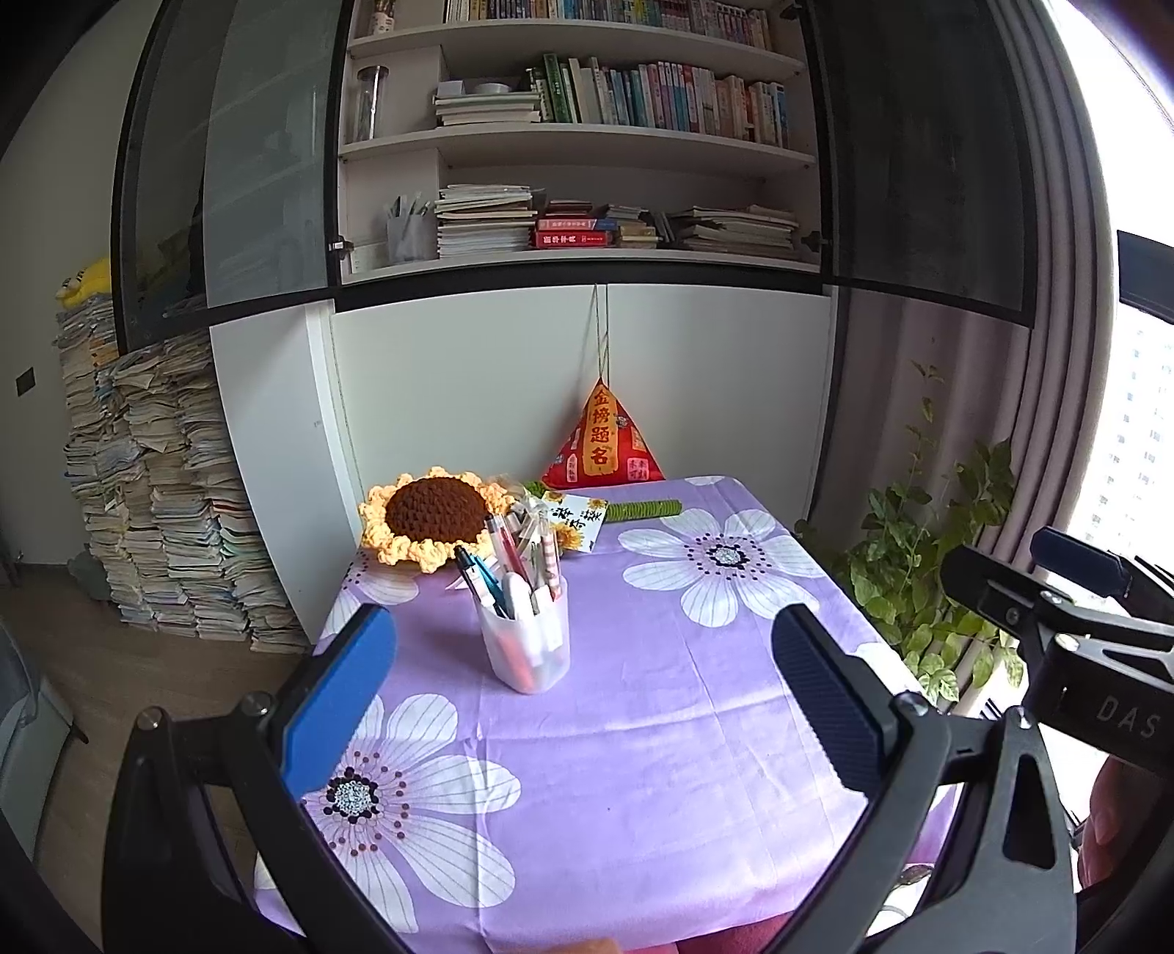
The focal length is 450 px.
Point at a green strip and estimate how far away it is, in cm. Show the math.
Location: (643, 509)
Edge pixels: (605, 514), (683, 506)
Size in pixels = √((683 - 605)² + (514 - 506)²) = 78 px
Physical size ≈ 11.1 cm
Distance = focal length × physical size / size in pixels = 450 × 11.1 / 78 = 64.0 cm
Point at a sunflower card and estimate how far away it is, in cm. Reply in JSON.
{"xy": [577, 525], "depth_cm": 55.8}
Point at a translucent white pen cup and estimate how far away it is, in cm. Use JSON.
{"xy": [530, 644], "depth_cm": 33.2}
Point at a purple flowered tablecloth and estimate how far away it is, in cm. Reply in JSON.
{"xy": [661, 734], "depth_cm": 31.5}
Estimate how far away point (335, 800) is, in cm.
23.8
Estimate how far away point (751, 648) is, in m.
0.40
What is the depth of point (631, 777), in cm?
28.1
